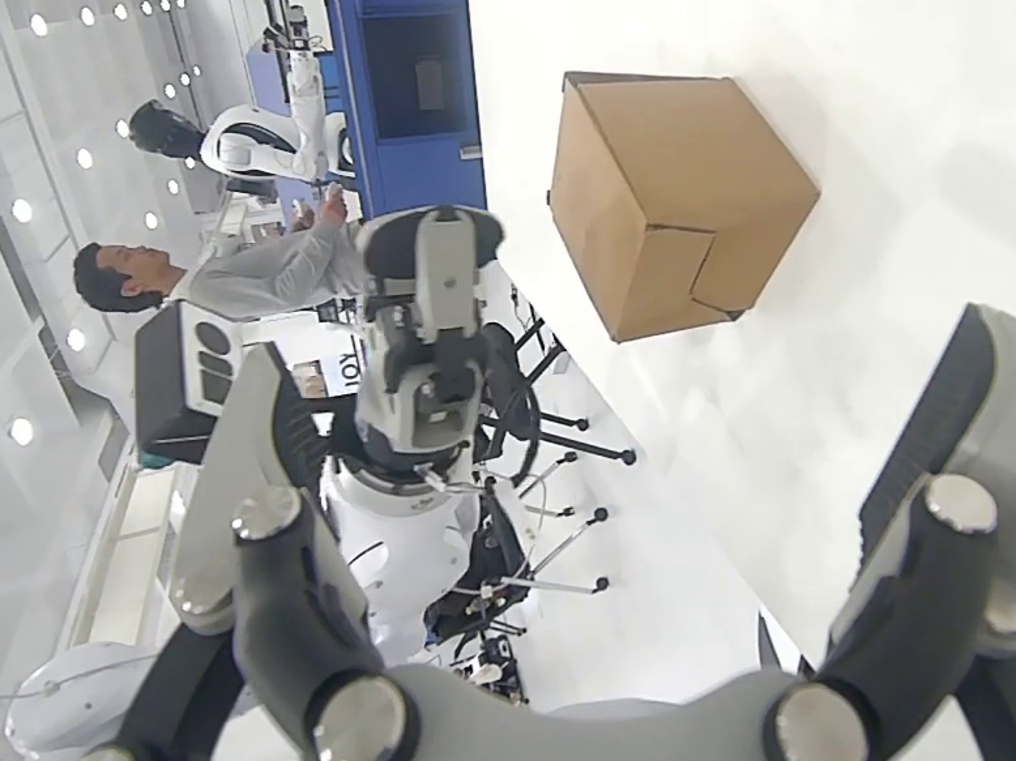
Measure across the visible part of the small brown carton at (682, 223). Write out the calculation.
Physical span ≈ 11.7 cm
Endpoints: (678, 332), (688, 77)
Apparent span = √((688 − 678)² + (332 − 77)²) = 255 px
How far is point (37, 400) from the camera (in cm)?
477.7
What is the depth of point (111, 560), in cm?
464.5
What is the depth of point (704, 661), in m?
1.951
